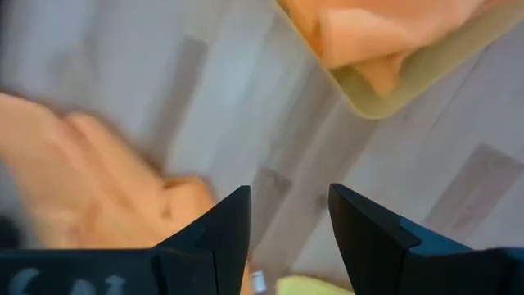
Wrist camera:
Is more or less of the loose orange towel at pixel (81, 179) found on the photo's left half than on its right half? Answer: More
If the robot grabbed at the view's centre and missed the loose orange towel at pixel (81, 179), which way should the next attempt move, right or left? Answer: Left
